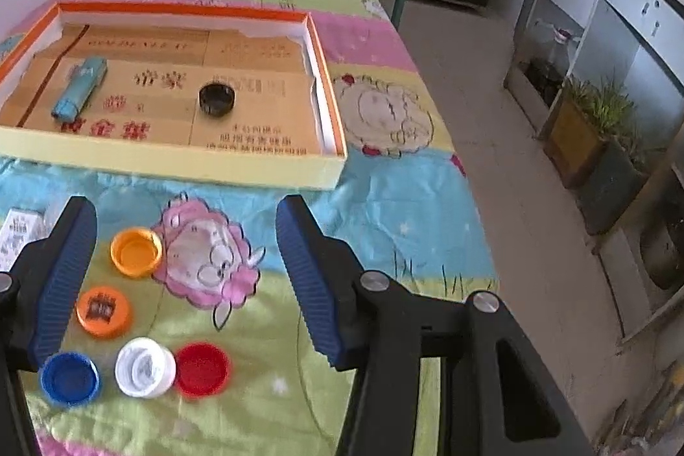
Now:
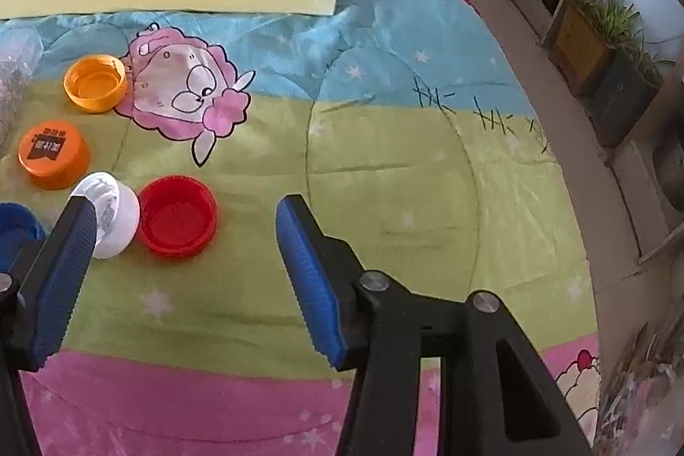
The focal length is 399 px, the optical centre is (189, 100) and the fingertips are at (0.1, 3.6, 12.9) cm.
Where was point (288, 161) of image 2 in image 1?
[285, 330]
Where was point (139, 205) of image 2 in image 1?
[175, 364]
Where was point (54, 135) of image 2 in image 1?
[106, 300]
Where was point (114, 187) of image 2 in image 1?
[156, 350]
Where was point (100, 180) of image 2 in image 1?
[145, 345]
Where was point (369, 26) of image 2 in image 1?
[364, 200]
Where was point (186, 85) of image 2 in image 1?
[209, 259]
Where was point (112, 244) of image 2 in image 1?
[154, 390]
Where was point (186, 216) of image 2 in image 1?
[207, 369]
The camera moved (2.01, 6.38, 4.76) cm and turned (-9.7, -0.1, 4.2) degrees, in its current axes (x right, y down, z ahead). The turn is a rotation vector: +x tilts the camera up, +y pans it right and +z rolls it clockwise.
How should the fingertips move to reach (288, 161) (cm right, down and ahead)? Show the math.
Same point in image 1: (285, 330)
Lens distortion: too large to triangulate
Estimated depth ≈ 16.4 cm
Right of the camera ≈ 4.2 cm
Down from the camera ≈ 2.6 cm
Offset = (right, down, depth) − fingertips = (4.2, 2.6, 16.4) − (0.1, 3.6, 12.9) = (4.1, -1.0, 3.5) cm
Between the fingers? no
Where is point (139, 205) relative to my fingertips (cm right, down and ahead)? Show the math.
Same point in image 1: (175, 364)
Lens distortion: too large to triangulate
Estimated depth ≈ 13.9 cm
Right of the camera ≈ -1.8 cm
Down from the camera ≈ 3.8 cm
Offset = (right, down, depth) − fingertips = (-1.8, 3.8, 13.9) − (0.1, 3.6, 12.9) = (-1.9, 0.2, 1.0) cm
Between the fingers? maybe
